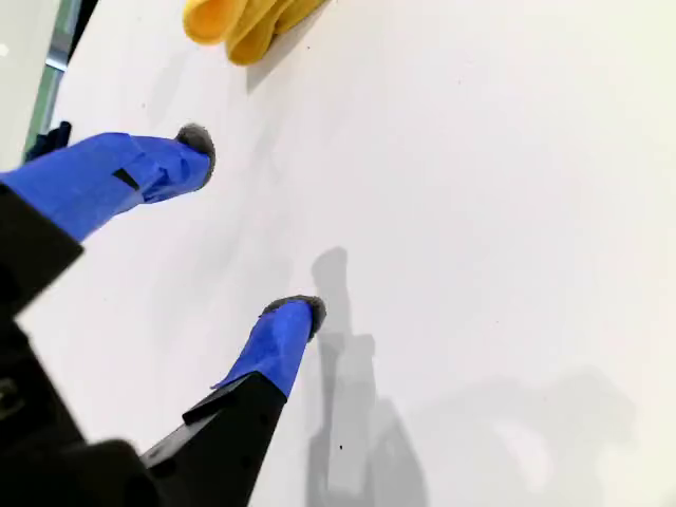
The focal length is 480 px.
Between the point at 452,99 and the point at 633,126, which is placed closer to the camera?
the point at 633,126

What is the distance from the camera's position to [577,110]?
0.414 ft

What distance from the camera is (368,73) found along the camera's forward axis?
19.3 cm

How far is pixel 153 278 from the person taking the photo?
30.2cm

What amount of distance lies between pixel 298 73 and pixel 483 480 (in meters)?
0.190

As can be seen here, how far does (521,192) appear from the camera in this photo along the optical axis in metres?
0.133

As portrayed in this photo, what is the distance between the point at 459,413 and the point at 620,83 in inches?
3.77

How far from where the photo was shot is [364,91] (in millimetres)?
192

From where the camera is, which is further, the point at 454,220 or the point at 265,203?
the point at 265,203

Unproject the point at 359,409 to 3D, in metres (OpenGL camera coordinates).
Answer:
(0.006, -0.053, -0.161)

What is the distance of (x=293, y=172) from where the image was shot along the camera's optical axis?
0.217 meters

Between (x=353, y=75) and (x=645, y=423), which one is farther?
(x=353, y=75)

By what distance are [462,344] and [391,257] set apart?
40mm

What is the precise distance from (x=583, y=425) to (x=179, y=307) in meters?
0.218

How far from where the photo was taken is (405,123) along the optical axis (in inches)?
6.77

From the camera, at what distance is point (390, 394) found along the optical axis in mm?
153

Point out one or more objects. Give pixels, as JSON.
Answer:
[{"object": "towel", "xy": [244, 21]}]

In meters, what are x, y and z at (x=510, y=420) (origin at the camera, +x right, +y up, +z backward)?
(0.044, -0.043, -0.124)
